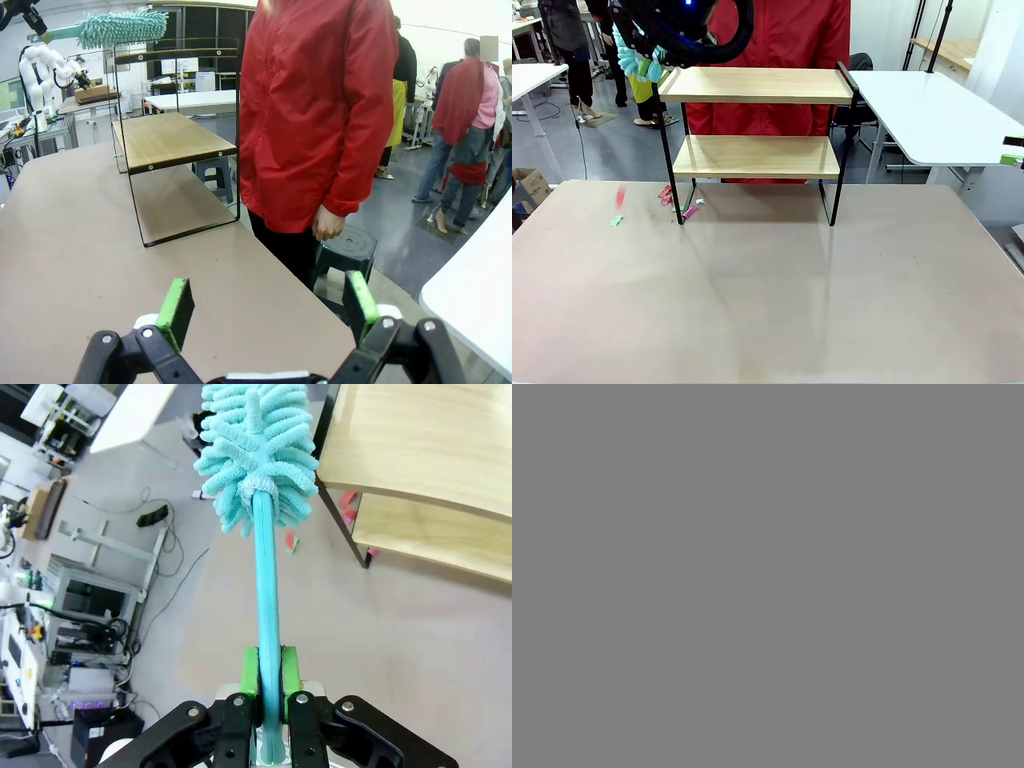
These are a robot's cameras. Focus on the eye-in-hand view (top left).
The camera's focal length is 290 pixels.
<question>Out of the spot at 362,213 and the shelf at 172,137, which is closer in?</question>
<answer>shelf at 172,137</answer>
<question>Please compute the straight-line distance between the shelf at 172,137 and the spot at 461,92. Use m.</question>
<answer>2.04</answer>
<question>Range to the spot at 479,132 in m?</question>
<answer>1.60</answer>
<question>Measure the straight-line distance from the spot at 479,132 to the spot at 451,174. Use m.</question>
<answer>0.42</answer>
